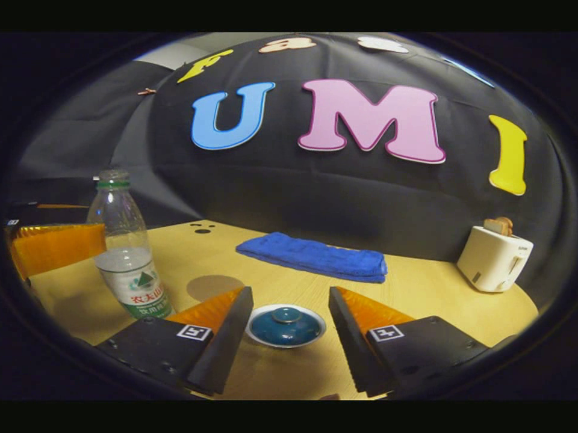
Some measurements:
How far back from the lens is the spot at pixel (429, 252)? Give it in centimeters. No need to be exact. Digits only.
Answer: 41
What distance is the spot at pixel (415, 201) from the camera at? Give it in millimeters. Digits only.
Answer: 392
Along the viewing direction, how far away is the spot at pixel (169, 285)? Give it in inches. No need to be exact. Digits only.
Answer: 9
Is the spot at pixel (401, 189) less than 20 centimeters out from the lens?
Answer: Nope
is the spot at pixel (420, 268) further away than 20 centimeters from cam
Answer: Yep
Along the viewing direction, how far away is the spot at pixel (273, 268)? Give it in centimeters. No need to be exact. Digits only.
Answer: 37
